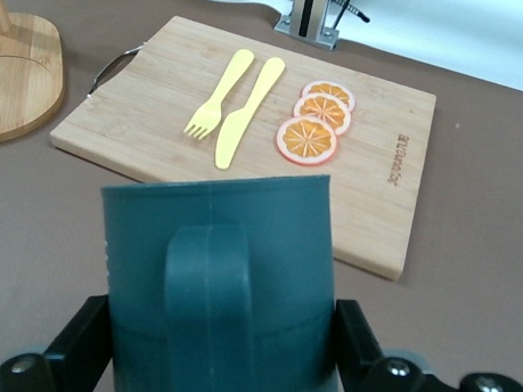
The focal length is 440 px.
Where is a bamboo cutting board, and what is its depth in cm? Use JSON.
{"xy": [127, 127], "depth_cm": 41.5}
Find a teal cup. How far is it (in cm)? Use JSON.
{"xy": [220, 266], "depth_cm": 10.4}
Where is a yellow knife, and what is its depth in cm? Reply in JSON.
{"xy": [238, 119], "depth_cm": 42.9}
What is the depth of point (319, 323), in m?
0.128
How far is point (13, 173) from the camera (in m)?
0.389
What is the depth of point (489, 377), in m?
0.101
